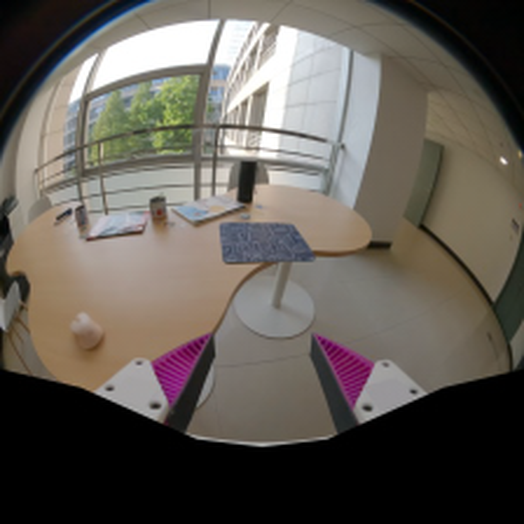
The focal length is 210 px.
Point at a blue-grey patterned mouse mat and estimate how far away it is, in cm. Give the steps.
Position in the image: (265, 242)
Opposite edges: (221, 243), (307, 243)
Size in the image = 307 − 221 = 86 px
Physical size ≈ 30.9 cm
Distance from the camera = focal length × physical size ÷ size in the image = 210 × 30.9 ÷ 86 = 75.5 cm
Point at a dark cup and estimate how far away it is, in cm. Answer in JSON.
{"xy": [160, 209], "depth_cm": 71.7}
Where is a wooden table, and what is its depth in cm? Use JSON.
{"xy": [141, 281], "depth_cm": 47.8}
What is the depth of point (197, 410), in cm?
79.5
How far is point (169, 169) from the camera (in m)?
1.804
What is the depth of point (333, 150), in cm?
201.2
